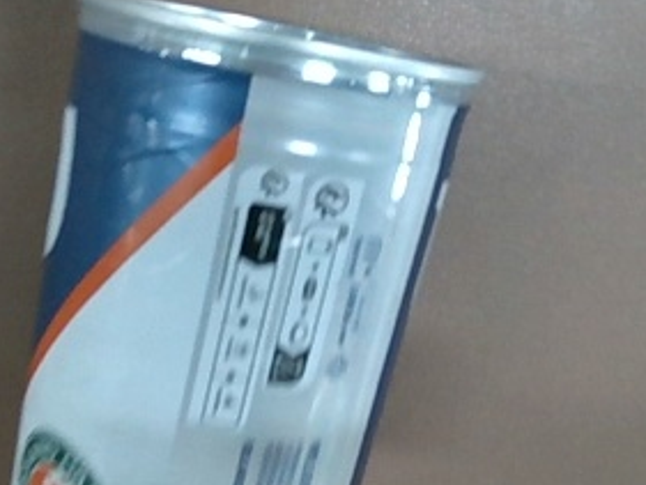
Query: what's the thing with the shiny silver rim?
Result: it's a can-like container with a printed wrap around it.
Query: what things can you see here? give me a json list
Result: ["container", "brown surface"]
Query: I want to know how far the point at (77, 203) is from the camera. Report lengths in cm.
Result: 14.1
Query: Could you estimate how far the point at (306, 242) is from the camera? Report lengths in cm.
Result: 13.8
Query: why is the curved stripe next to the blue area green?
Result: it's not green, it's orange.
Query: Find the depth of the can near (219, 479). Report lengths in cm.
Result: 14.5
